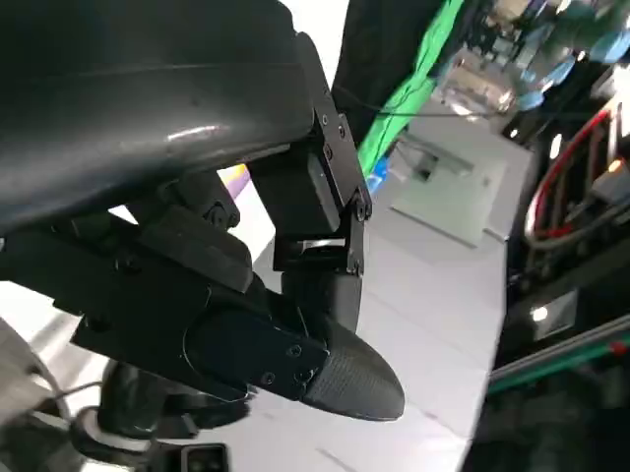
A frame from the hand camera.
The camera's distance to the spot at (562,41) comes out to 1000 mm.
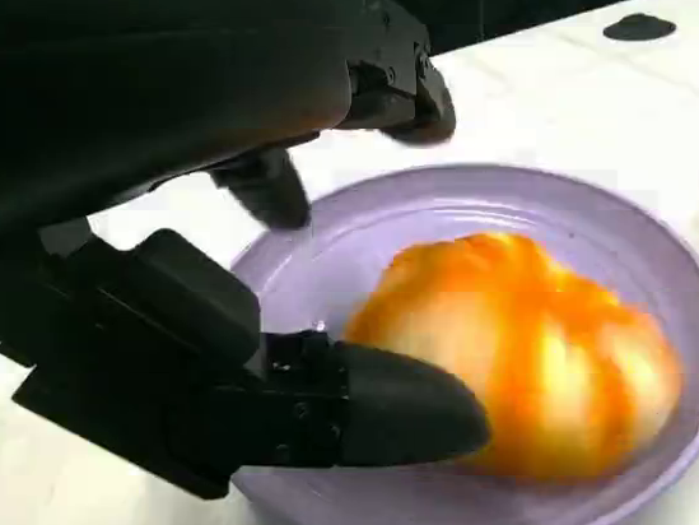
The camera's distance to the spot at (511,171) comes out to 261 mm.
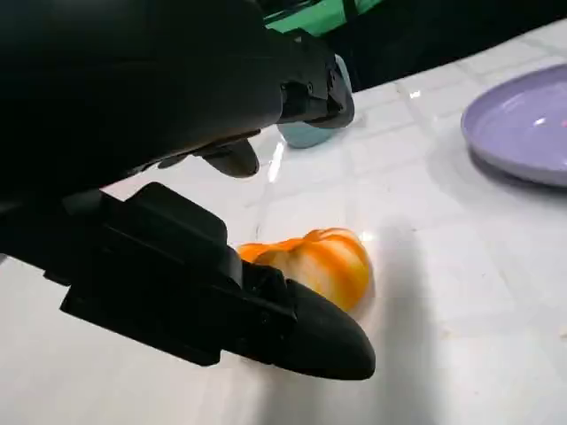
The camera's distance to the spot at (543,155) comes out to 263 mm.
